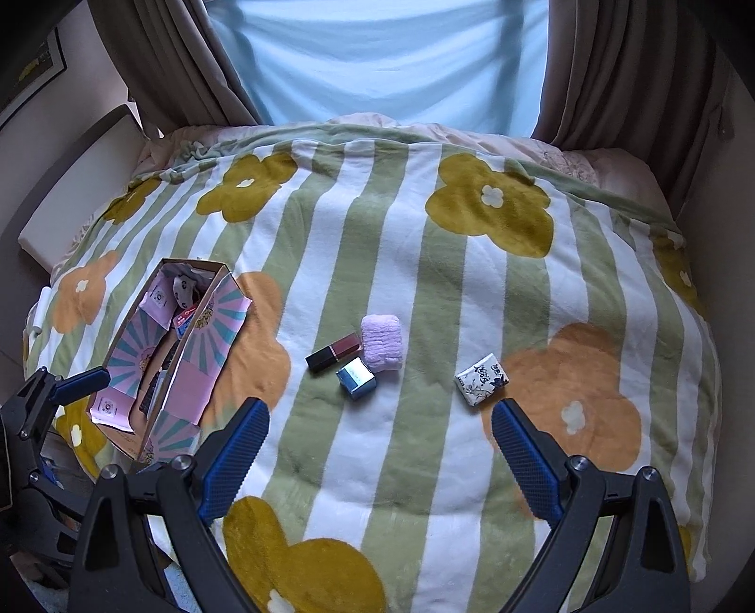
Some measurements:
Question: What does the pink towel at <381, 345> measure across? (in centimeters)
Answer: 5.0 cm

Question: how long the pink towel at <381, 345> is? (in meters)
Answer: 0.071 m

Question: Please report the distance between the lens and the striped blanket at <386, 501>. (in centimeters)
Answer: 29.8 cm

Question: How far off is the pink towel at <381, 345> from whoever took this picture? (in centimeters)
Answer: 36.1 cm

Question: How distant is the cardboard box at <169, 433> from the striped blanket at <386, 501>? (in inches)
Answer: 11.6 in

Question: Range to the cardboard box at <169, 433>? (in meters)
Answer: 0.291 m

